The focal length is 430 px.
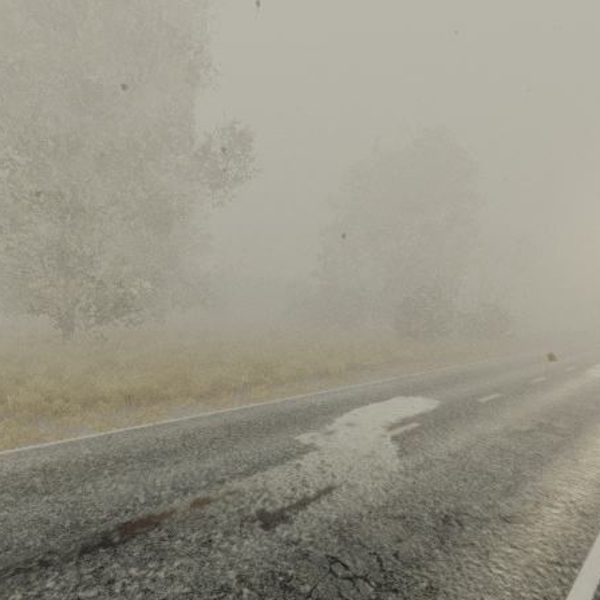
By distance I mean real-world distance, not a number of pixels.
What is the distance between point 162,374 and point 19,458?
17.1 feet

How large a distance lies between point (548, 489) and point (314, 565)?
4.19 meters

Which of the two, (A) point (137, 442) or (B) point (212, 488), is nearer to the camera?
(B) point (212, 488)

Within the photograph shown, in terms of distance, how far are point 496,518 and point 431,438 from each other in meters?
2.91

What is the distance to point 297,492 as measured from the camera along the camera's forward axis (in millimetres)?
5571

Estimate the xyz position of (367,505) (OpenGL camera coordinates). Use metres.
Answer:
(0.86, -2.63, -5.33)

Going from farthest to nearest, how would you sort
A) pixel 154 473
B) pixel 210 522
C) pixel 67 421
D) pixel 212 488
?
pixel 67 421 > pixel 154 473 > pixel 212 488 > pixel 210 522

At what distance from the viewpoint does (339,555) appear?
14.0 feet

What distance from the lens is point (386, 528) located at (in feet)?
15.9

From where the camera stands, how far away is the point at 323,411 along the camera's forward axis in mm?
9844

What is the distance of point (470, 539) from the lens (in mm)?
4760

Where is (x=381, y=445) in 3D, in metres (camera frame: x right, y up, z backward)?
(1.46, -2.65, -7.60)

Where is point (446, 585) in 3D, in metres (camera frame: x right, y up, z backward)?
(1.39, -2.72, -3.93)

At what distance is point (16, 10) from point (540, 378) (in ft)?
78.4

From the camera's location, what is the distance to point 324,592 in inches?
146

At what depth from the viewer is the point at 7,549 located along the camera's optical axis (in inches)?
157

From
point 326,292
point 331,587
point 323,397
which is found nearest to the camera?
point 331,587

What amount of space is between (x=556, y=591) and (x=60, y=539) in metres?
4.92

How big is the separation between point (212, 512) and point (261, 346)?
15.8 m

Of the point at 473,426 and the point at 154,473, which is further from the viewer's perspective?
the point at 473,426

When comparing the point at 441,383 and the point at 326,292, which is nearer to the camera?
the point at 441,383

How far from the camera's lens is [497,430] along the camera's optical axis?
898cm
